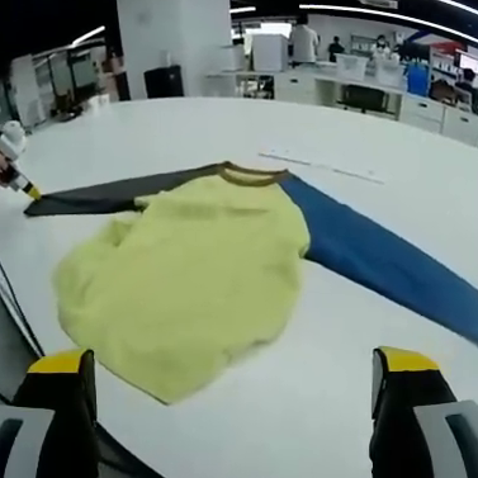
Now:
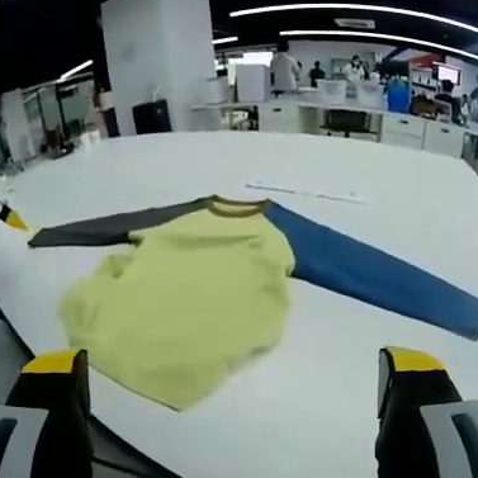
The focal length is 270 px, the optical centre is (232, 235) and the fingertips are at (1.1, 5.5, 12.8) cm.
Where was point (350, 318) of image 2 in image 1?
[363, 311]
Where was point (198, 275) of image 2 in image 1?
[204, 248]
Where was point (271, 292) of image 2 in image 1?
[281, 273]
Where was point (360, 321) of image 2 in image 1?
[373, 315]
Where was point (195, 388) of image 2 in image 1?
[188, 379]
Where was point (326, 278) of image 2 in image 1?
[341, 263]
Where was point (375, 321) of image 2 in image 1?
[389, 317]
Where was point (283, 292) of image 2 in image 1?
[293, 274]
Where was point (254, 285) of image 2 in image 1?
[263, 264]
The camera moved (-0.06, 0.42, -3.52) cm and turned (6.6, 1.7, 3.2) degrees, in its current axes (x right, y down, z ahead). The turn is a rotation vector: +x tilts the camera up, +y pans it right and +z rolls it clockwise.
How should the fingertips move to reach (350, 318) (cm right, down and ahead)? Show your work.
Same point in image 1: (363, 311)
Lens distortion: too large to triangulate
Depth by eye ≈ 29.8 cm
Right of the camera ≈ 14.5 cm
Down from the camera ≈ 10.2 cm
Offset = (right, down, depth) - fingertips = (14.5, 10.2, 29.8) - (1.1, 5.5, 12.8) = (13.4, 4.7, 17.0) cm
Between the fingers? no
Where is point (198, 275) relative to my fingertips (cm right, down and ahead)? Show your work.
Same point in image 1: (204, 248)
Lens distortion: small
Corrected for the turn = (204, 248) rotated by (-6.6, -1.7, -3.2) degrees = (197, 281)
Disparity in y = 281 - 275 = 6 px, too small to triangulate
Depth by eye ≈ 38.6 cm
Right of the camera ≈ -5.0 cm
Down from the camera ≈ 5.8 cm
Offset = (right, down, depth) - fingertips = (-5.0, 5.8, 38.6) - (1.1, 5.5, 12.8) = (-6.1, 0.3, 25.8) cm
Between the fingers? no
